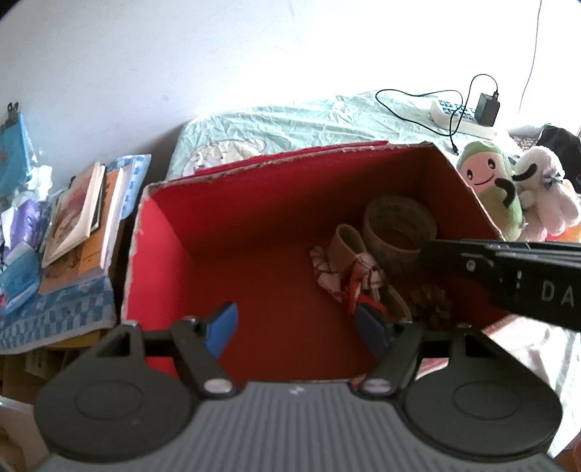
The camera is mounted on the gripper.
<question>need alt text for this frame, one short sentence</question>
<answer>A black gripper reaches over an open red box with a few small items inside, with plush toys off to the right.</answer>
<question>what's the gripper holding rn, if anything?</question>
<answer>Nothing, jaws look empty</answer>
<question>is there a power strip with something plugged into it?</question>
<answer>Yes, a black plug</answer>
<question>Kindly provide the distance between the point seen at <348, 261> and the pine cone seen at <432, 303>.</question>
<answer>9.8 centimetres</answer>
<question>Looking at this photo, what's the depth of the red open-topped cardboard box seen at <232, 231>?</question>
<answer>30.0 centimetres</answer>
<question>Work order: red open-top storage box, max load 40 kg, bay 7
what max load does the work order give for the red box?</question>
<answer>The work order lists a max load of 40 kg.</answer>
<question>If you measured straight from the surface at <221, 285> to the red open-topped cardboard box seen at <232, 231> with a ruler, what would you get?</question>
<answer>6.6 centimetres</answer>
